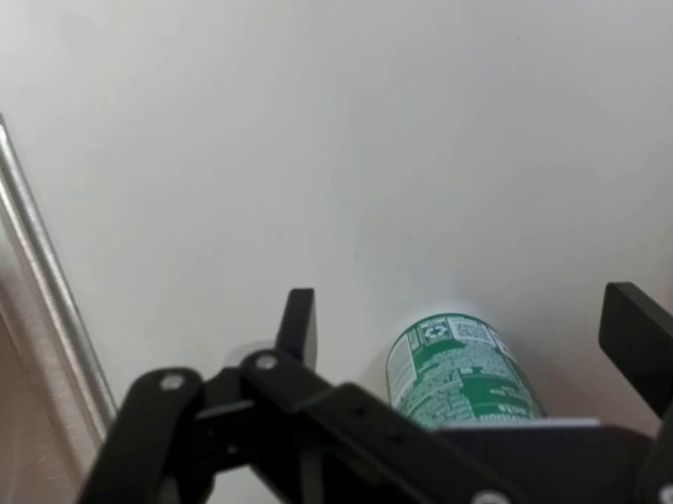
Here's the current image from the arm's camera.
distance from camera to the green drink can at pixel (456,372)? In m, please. 0.191 meters
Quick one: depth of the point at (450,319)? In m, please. 0.235 meters
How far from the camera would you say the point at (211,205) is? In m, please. 0.229 meters
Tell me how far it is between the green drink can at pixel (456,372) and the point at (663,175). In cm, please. 12.6 centimeters
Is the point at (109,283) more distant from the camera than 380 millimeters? nope
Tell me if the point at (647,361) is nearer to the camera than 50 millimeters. nope
